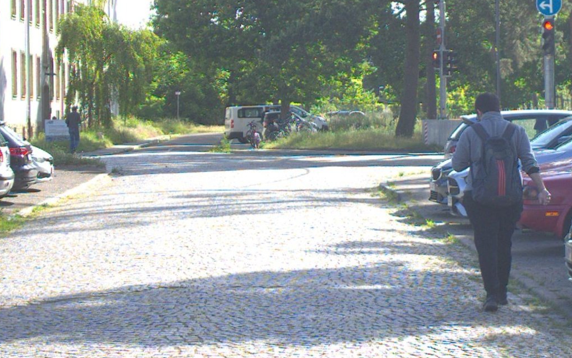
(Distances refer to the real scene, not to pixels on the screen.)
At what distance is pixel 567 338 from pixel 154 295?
12.8 feet

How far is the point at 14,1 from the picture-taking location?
77.8 metres

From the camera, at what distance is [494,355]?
1207 cm

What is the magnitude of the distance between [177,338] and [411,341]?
5.11 ft

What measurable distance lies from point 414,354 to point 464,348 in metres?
0.53

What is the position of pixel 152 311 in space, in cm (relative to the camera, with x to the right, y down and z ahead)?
(-99, 98, 1424)

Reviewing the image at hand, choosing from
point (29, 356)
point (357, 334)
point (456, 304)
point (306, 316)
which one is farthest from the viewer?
point (456, 304)

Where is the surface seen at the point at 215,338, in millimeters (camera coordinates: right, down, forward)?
(-465, 1041, 12573)

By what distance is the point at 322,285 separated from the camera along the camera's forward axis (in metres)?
16.9

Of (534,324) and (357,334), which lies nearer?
(357,334)

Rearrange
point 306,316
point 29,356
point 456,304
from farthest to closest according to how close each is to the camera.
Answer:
point 456,304, point 306,316, point 29,356

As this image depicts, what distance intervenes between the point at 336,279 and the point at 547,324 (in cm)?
356

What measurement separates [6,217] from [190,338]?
46.0ft

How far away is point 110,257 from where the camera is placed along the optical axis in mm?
19513

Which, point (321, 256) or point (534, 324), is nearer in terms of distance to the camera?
point (534, 324)

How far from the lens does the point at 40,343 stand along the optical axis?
1255cm

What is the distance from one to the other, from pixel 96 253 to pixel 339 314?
660cm

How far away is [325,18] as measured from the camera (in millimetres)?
71295

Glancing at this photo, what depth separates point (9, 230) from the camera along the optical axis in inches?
1006

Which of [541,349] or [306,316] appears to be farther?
[306,316]

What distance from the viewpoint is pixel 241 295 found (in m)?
15.6

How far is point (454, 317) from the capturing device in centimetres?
1427

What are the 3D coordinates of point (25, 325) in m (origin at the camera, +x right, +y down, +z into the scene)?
(-1.85, 1.04, 13.61)
